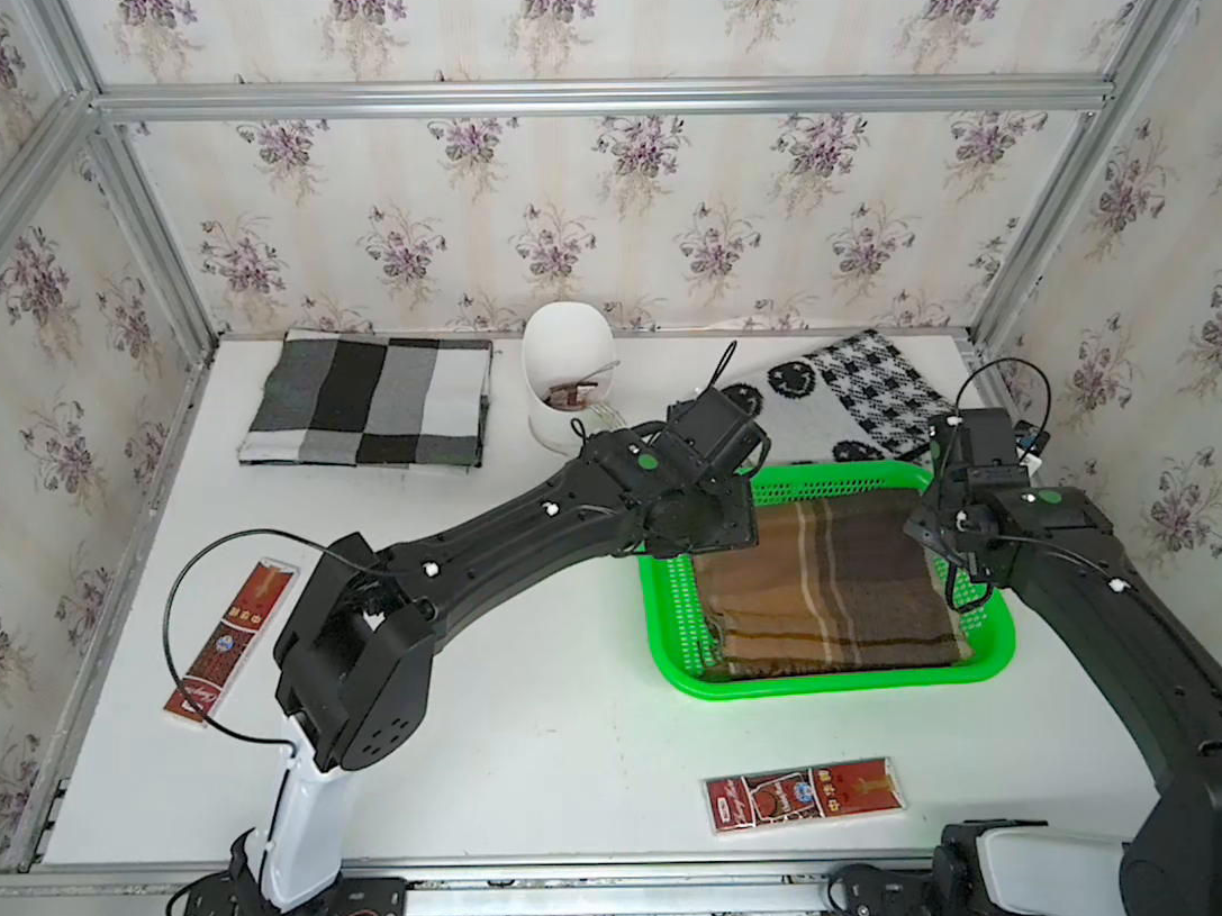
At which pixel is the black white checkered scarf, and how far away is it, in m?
(329, 399), 1.122 m
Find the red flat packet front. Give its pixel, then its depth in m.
(857, 787), 0.809 m
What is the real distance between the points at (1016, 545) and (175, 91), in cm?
98.7
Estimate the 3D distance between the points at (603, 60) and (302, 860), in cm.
85.9
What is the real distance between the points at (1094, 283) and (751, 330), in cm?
44.8
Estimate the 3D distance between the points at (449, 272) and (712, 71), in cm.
44.9
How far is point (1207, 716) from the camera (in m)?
0.446
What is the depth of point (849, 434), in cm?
106.4
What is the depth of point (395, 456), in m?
1.066
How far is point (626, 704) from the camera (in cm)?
88.2
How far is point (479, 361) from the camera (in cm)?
118.3
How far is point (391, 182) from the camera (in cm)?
107.4
